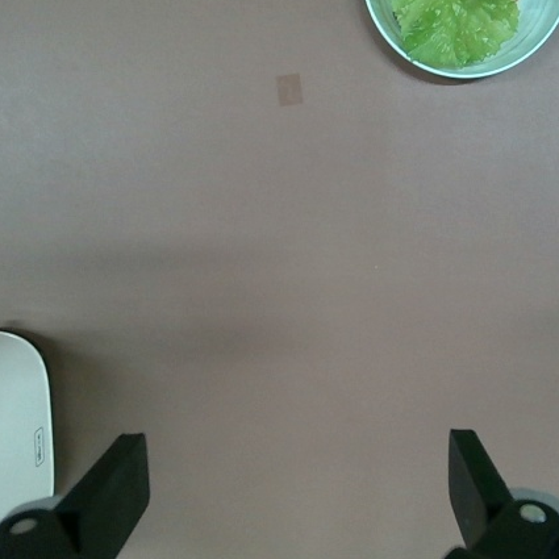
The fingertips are 38 cm off the work surface.
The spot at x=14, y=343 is 3 cm above the work surface.
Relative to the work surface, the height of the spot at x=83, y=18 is 0 cm.
